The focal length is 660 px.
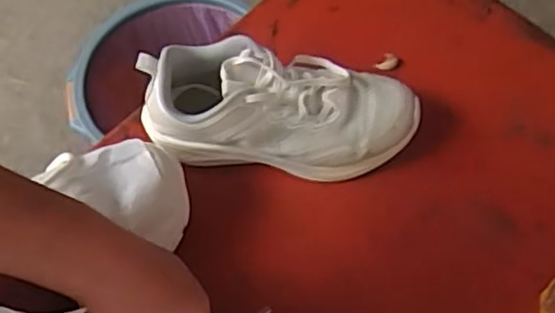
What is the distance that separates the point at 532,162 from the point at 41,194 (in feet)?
1.376

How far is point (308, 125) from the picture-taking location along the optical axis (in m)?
0.579

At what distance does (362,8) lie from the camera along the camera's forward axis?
0.686 meters

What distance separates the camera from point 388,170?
60.3 cm

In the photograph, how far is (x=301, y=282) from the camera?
0.569 m

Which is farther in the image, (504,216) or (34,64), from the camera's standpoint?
(34,64)

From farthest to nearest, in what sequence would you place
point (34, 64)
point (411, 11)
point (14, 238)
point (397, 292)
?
point (34, 64) → point (411, 11) → point (397, 292) → point (14, 238)

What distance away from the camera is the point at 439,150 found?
599mm

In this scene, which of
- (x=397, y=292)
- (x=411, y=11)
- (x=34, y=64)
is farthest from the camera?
(x=34, y=64)

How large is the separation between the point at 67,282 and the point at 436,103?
1.263 feet

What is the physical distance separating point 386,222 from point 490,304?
0.113 metres

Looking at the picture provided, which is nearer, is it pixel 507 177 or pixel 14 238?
pixel 14 238

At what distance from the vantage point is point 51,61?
1.244 meters

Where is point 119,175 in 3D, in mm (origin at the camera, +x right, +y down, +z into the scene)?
(-129, 16, 546)

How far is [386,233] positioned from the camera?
0.583 metres

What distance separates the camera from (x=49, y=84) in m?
1.236

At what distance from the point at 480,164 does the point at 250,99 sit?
0.217m

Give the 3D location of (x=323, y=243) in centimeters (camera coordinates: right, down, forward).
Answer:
(4.1, 7.7, 58.5)

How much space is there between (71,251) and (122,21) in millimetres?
622

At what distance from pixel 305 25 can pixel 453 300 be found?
12.81 inches

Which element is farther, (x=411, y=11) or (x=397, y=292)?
(x=411, y=11)

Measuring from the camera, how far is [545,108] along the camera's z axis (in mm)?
603

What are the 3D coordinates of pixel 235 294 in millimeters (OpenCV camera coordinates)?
(-36, 118, 567)
